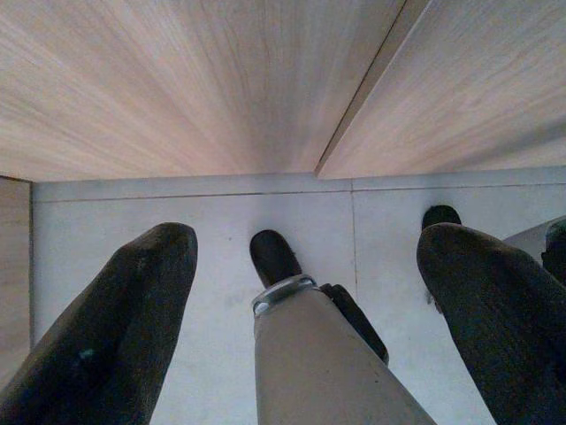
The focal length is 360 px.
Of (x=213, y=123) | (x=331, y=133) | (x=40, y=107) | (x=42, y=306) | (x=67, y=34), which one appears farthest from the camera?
(x=42, y=306)

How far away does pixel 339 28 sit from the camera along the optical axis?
180 millimetres

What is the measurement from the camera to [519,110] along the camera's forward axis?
0.288 meters

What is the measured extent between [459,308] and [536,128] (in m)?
0.352

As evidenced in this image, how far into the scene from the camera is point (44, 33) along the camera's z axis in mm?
172

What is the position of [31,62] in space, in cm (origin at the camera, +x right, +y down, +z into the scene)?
(-14.1, -8.2, 20.0)

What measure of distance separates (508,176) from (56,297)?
0.839 m

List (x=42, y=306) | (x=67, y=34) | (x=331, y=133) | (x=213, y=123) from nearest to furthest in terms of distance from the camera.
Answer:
(x=67, y=34)
(x=213, y=123)
(x=331, y=133)
(x=42, y=306)

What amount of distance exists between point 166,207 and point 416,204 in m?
0.447

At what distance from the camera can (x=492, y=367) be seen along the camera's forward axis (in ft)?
0.238

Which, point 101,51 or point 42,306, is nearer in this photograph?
point 101,51

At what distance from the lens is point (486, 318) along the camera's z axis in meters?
0.073

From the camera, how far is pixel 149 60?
0.666ft

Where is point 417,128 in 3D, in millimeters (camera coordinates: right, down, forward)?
(121, -74, 330)

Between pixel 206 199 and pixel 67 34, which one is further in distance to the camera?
pixel 206 199

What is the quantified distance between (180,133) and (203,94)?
106 millimetres

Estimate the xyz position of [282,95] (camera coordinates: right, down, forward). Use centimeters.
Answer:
(-0.2, -8.4, 26.5)

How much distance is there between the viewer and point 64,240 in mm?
640

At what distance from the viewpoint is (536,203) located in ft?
2.147

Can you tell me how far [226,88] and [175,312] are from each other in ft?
0.641

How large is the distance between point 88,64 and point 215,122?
0.417ft

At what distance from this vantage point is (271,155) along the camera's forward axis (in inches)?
18.37
